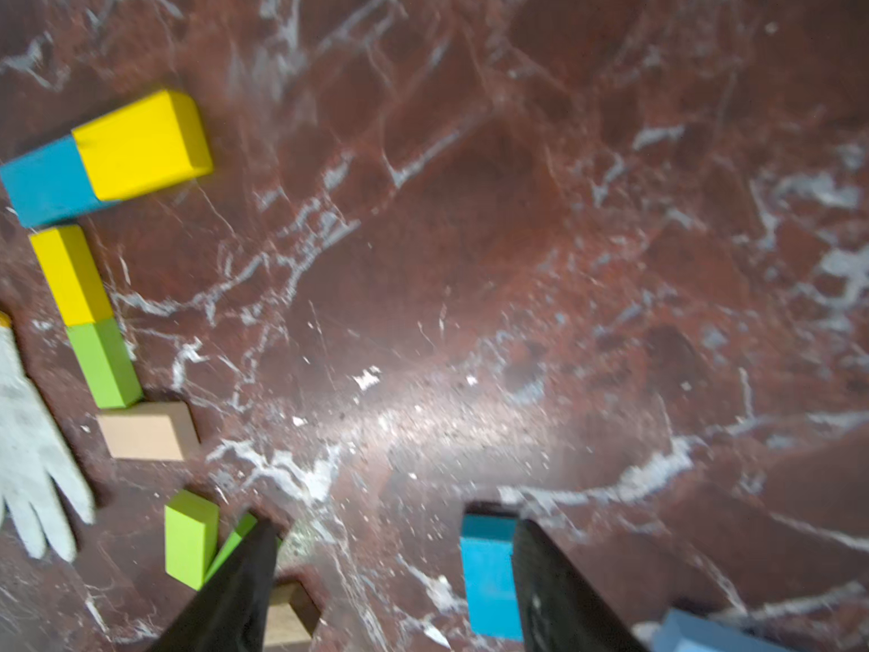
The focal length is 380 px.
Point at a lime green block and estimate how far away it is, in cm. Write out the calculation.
Location: (97, 341)
Endpoints: (90, 322), (121, 407)
Span in pixels = √((121 - 90)² + (407 - 322)²) = 90 px
Actual span ≈ 5.0 cm
Depth = focal length · actual span / span in pixels = 380 · 5.0 / 90 = 21.1 cm
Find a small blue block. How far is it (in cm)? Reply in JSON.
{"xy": [44, 179], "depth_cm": 19.2}
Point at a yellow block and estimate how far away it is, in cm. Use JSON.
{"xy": [142, 148], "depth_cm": 17.1}
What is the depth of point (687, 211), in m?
0.14
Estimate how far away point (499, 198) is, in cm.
15.1
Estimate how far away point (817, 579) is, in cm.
16.0
